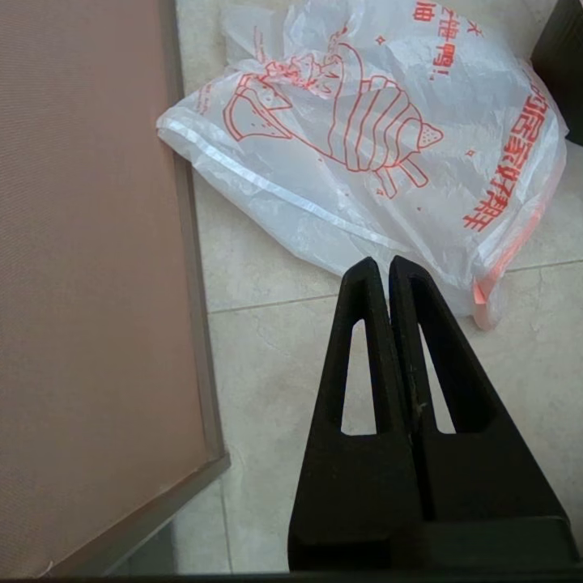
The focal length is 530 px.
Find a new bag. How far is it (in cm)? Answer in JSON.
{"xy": [374, 138], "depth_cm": 61.9}
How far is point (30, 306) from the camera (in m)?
0.335
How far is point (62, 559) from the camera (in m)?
0.335
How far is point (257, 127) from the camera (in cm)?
60.3
